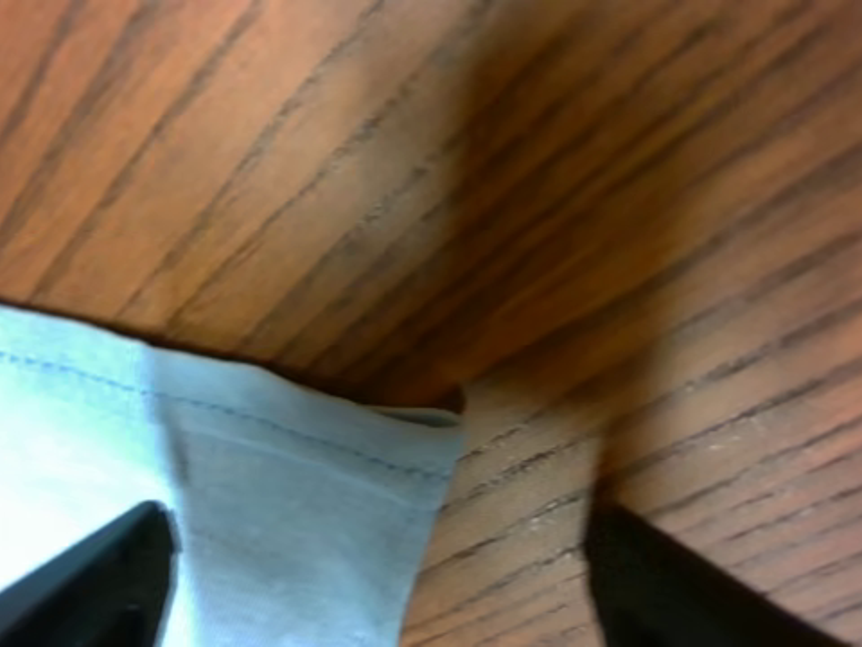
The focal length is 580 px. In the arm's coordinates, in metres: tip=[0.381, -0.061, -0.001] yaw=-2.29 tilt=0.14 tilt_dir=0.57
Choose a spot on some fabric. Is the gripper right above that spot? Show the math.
Fabric: pixel (8, 421)
Where the gripper would land: (384, 506)
Offset right in the picture ≈ -0.071 m
Offset up in the picture ≈ 0.010 m
Picture right, in the arm's axes = (cos(yaw), sin(yaw)) = (cos(-2.29), sin(-2.29)) = (-0.659, -0.752)
Picture up, in the arm's axes = (-sin(yaw), cos(yaw)) = (0.752, -0.659)
Move = offset right × picture right + offset up × picture up = -0.071 × (-0.659, -0.752) + 0.010 × (0.752, -0.659) = (0.054, 0.047) m
New position = tip + move = (0.381, -0.061) + (0.054, 0.047) = (0.435, -0.014) m
Length of the move = √(0.054² + 0.047²) = 0.072 m
Lined up (within 0.02 m)? 0.072 ≥ 0.02, so no
